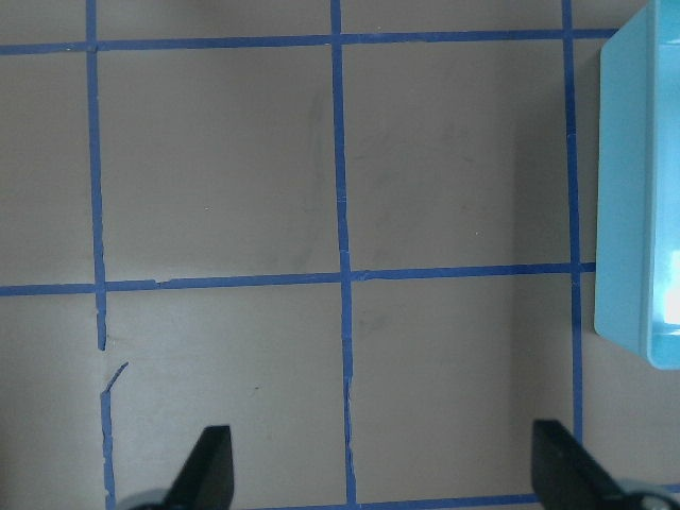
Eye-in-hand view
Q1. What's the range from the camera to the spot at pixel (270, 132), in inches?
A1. 19.3 in

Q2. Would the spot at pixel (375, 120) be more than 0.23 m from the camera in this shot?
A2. yep

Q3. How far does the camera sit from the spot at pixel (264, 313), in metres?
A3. 0.496 m

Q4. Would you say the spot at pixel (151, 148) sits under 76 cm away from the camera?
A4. yep

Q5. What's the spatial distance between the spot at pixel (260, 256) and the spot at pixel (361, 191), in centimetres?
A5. 12.1 cm

